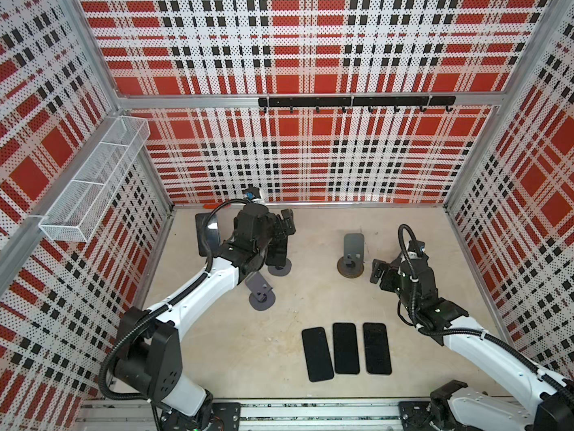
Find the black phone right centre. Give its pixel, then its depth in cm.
(345, 335), 87.7 cm
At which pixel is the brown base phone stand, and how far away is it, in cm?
(351, 265), 103.0 cm
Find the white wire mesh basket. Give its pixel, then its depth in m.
(126, 136), 0.912 m
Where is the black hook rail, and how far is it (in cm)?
(317, 102), 89.7 cm
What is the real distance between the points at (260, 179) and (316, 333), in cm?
63.9
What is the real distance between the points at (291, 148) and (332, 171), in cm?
19.7
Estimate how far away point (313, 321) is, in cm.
91.8
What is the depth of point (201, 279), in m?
0.54
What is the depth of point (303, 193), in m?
1.27
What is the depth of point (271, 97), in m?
0.90
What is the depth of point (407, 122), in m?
1.00
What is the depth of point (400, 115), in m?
0.98
